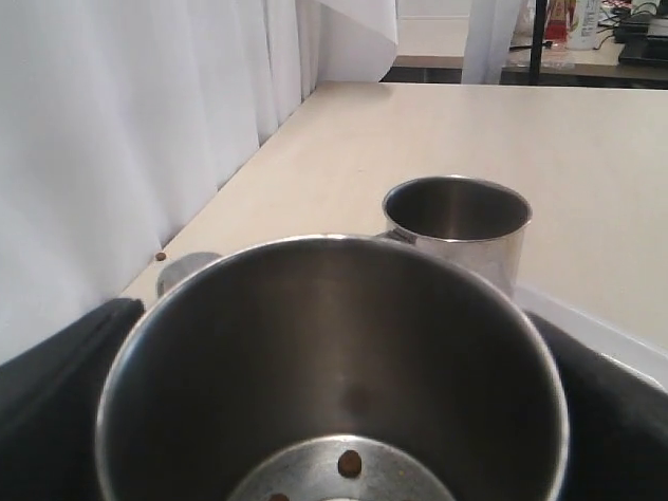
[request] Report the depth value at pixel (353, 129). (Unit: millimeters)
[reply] 669
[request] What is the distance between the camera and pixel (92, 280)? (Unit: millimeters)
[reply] 353
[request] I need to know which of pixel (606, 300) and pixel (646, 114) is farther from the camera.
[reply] pixel (646, 114)
